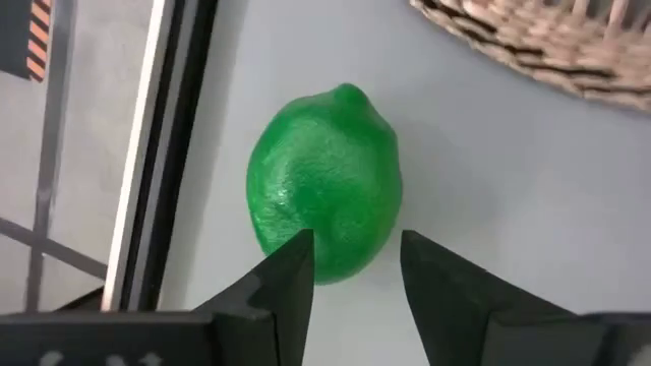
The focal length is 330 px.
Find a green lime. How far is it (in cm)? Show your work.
Position in the image: (324, 183)
Opposite edges: (297, 98), (354, 273)
Apparent span = √((354 − 297)² + (273 − 98)²) = 184 px
Real span ≈ 7.3 cm
Depth = focal length × real span ÷ apparent span = 330 × 7.3 ÷ 184 = 13.1 cm
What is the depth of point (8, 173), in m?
1.32
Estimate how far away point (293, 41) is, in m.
0.17
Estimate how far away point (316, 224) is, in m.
0.12
